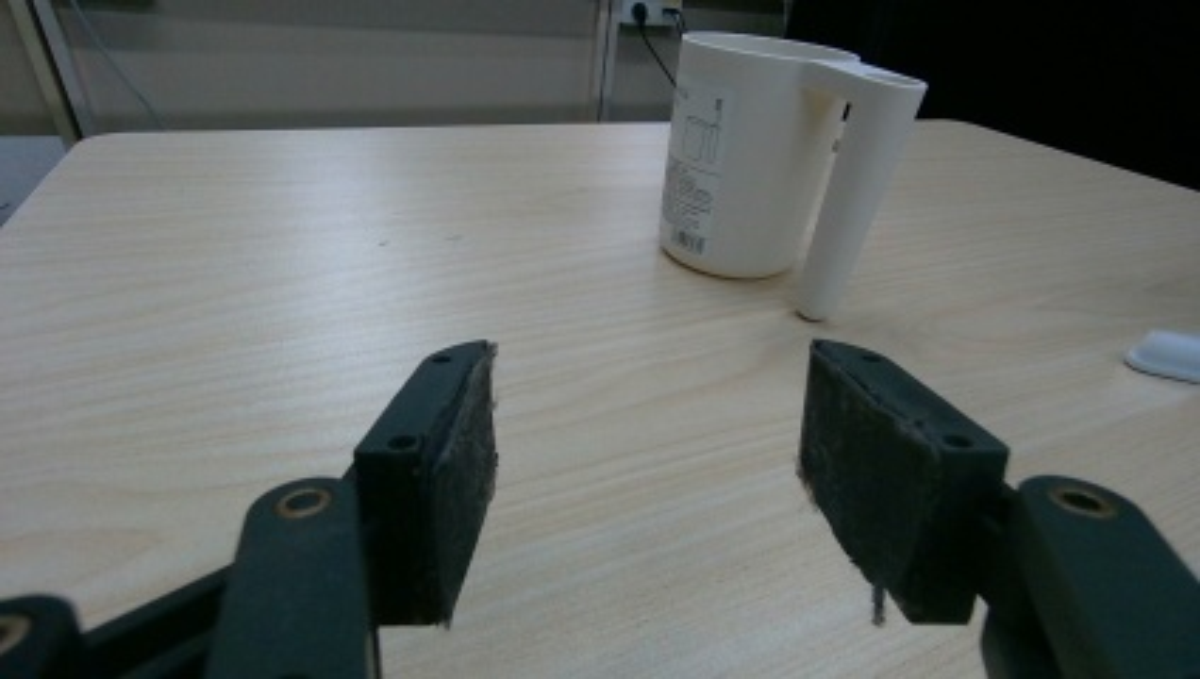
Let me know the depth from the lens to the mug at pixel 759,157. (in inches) ~9.6 inches
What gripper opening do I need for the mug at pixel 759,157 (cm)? ~8.9 centimetres
